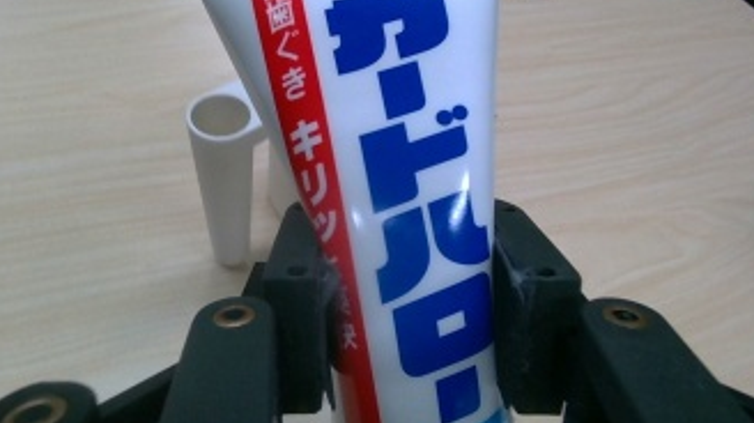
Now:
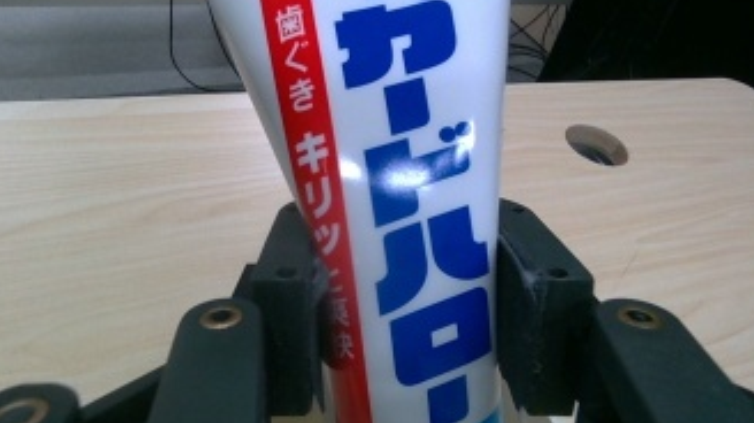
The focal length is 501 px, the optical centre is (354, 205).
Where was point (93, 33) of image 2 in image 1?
out of view
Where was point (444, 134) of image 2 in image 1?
moved
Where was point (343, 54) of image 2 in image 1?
moved
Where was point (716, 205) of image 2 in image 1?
[619, 27]
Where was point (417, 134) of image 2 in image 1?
moved
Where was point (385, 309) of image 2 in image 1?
moved
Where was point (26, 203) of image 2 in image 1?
[77, 9]
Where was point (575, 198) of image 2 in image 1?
[507, 19]
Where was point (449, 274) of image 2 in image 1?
moved
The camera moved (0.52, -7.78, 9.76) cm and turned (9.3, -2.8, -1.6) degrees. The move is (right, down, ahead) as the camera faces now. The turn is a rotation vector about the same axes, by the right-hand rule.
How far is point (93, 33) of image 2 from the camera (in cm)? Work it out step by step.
Same point in image 1: out of view, so can't triangulate
Depth ≈ 118.5 cm
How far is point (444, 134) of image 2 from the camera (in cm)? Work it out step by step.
Same point in image 1: it moved, so can't triangulate
Depth ≈ 7.9 cm
